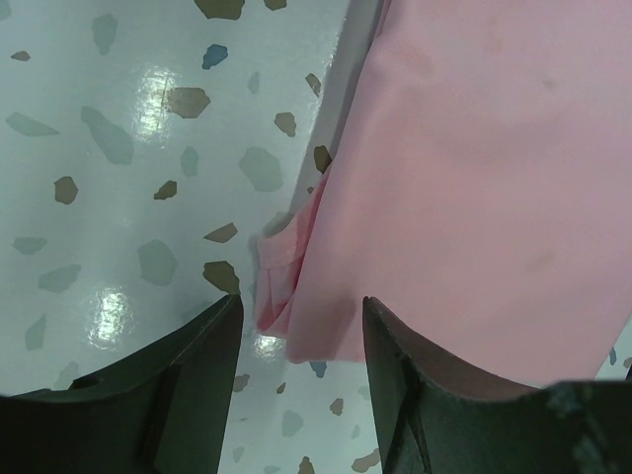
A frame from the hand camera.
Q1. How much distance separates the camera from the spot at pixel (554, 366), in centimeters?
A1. 20.4

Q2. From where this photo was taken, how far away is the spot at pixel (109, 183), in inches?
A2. 5.8

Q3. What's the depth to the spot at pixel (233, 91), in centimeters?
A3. 15.4

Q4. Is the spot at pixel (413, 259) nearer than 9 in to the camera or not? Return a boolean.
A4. true

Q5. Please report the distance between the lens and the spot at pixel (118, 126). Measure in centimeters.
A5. 14.4

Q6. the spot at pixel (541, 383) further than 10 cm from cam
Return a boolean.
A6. true

